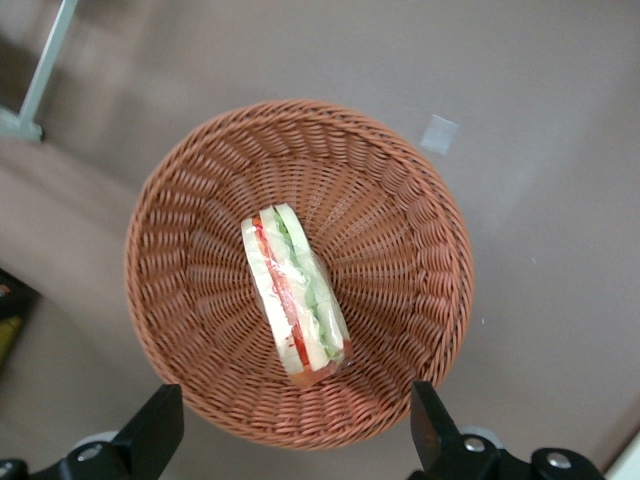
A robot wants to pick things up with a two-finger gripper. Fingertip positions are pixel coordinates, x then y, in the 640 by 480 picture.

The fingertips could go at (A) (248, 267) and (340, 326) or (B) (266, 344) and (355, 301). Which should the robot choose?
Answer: B

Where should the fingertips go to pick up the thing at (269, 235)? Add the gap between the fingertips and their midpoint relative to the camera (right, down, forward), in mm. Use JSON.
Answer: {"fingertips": [[249, 312], [335, 266]], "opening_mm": 78, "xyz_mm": [-25, 35, 302]}

